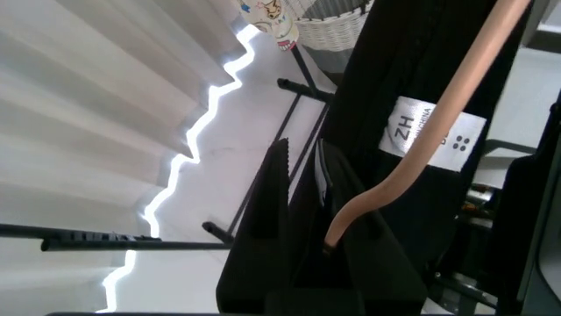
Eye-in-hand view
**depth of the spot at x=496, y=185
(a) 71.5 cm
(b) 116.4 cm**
a

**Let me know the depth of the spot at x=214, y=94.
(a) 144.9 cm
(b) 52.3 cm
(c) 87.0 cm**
a

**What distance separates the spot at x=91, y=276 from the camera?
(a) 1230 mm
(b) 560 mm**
a

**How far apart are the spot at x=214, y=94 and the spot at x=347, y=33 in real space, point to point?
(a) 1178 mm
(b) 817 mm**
b

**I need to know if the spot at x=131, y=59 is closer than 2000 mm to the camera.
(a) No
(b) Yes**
b

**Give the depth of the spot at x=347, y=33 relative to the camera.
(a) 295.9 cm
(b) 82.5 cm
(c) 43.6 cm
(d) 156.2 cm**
b

